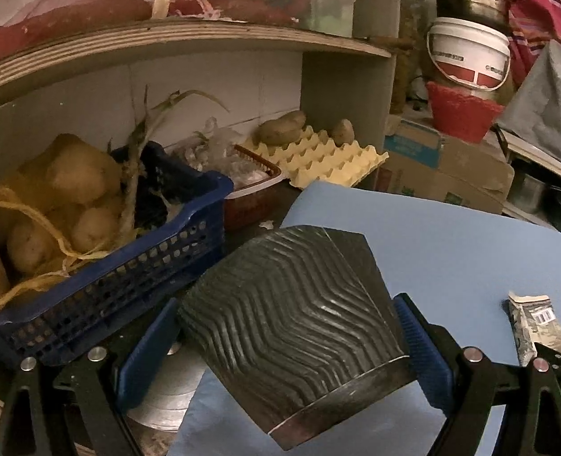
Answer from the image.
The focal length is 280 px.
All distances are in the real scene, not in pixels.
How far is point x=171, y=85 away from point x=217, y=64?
4.7 inches
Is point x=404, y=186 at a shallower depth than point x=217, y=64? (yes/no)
no
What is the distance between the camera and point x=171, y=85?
16.8 inches
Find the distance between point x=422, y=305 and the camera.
8.9 inches
